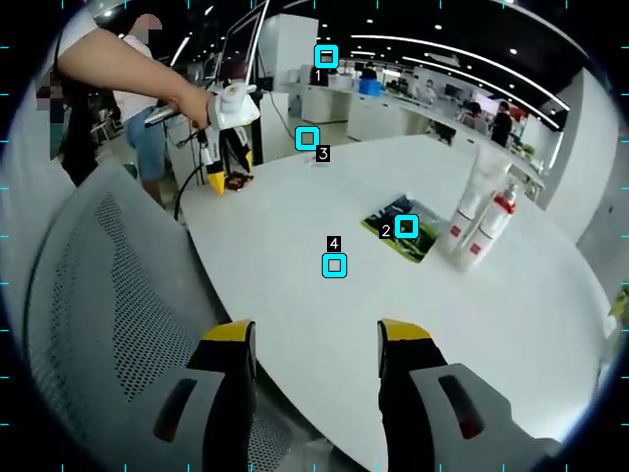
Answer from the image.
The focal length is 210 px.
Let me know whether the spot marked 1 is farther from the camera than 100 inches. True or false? true
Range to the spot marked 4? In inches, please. roughly 10.6 inches
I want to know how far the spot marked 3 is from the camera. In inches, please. roughly 110.7 inches
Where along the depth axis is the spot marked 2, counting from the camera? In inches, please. roughly 13.1 inches
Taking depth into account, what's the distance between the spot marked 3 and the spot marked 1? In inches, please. roughly 134.6 inches
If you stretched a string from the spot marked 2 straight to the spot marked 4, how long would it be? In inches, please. roughly 6.1 inches
